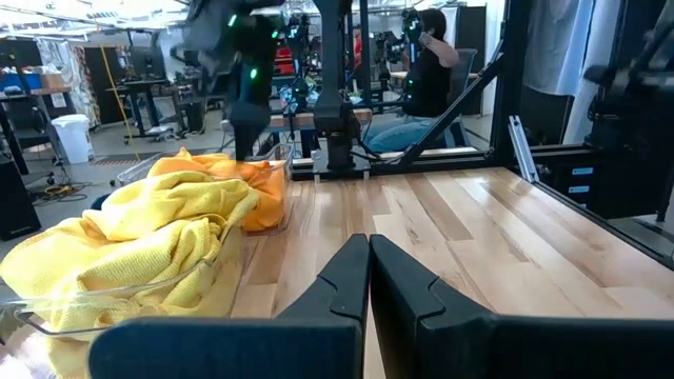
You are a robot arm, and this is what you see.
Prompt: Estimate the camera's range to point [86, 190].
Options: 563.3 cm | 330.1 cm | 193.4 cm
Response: 330.1 cm

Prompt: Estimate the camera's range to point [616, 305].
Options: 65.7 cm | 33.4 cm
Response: 33.4 cm

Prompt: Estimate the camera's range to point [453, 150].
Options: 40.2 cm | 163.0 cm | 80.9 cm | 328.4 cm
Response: 80.9 cm

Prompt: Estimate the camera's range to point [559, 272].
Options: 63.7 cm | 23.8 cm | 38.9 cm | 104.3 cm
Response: 38.9 cm

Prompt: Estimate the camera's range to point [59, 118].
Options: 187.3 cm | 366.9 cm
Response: 366.9 cm

